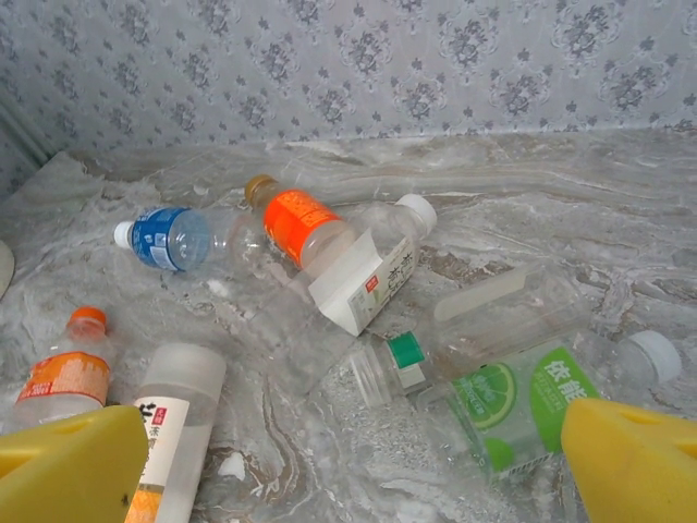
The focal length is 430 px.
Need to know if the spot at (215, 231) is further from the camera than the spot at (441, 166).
no
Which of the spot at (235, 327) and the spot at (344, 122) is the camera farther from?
the spot at (344, 122)
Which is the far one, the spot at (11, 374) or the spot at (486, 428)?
the spot at (11, 374)
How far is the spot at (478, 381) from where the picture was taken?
25.5 centimeters
